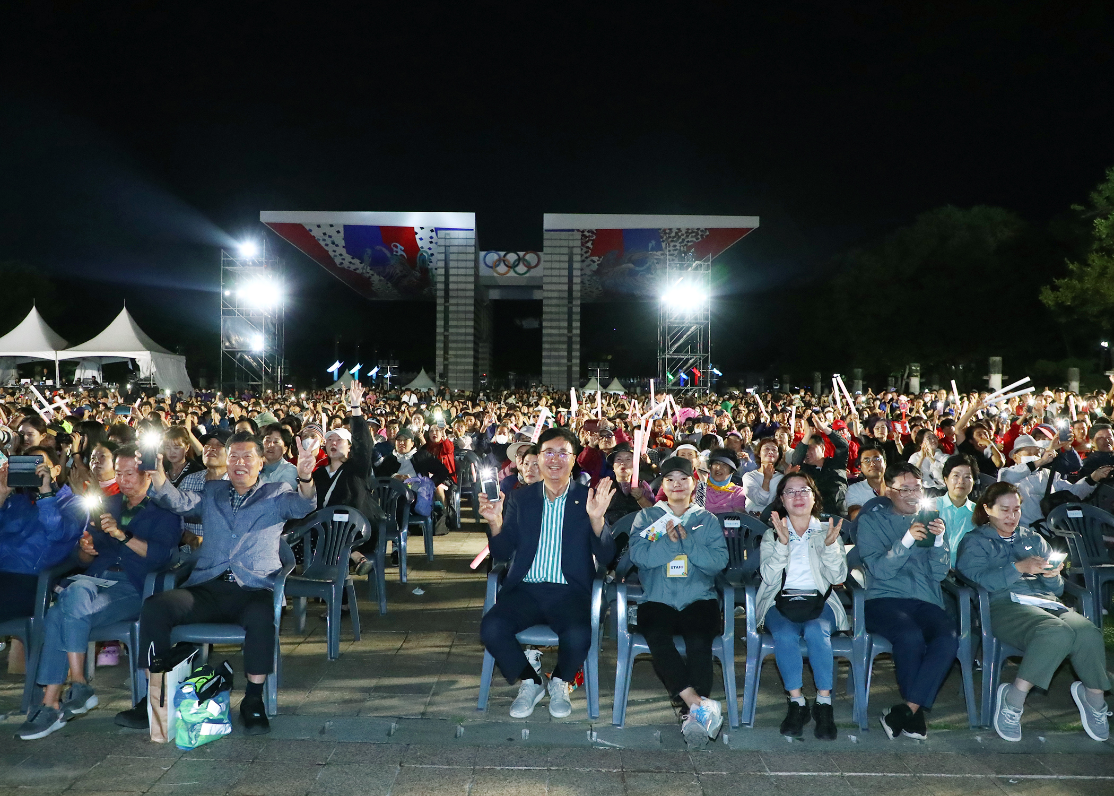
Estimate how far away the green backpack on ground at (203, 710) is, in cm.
364.1
